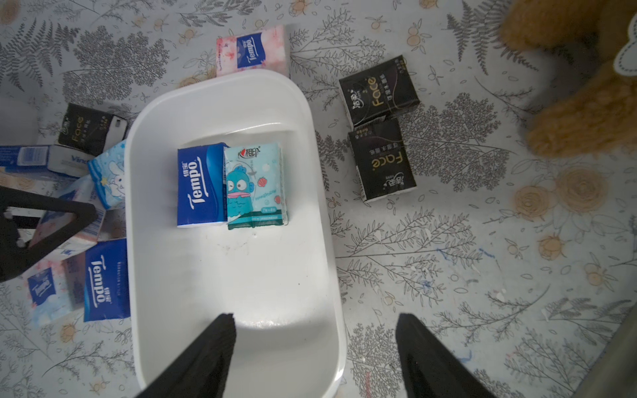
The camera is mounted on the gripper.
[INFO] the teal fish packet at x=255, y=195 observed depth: 20.1 centimetres
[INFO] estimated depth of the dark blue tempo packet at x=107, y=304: 21.6 centimetres
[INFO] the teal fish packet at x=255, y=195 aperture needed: 5.2 centimetres
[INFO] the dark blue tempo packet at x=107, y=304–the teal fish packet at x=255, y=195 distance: 17.9 centimetres
